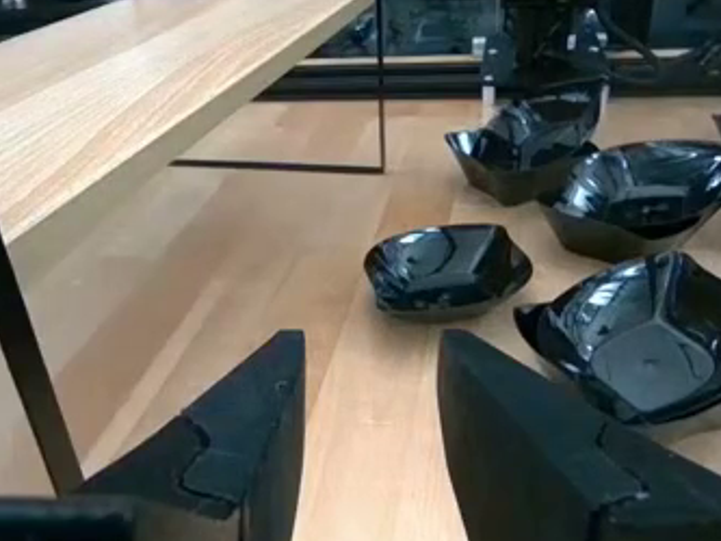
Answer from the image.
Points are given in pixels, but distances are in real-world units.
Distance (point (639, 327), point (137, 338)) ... 254 mm
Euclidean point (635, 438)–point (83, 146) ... 211 mm
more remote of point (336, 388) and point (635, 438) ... point (336, 388)
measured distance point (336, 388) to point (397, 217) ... 188 mm
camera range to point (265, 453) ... 67 mm
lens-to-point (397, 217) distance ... 497 mm
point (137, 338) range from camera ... 382 mm
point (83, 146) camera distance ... 234 mm
